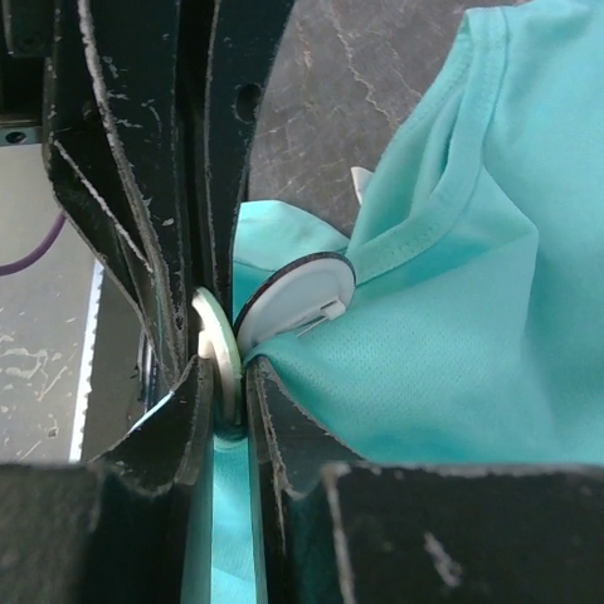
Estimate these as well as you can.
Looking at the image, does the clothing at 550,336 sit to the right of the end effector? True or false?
true
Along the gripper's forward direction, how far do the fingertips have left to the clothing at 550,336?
40 mm
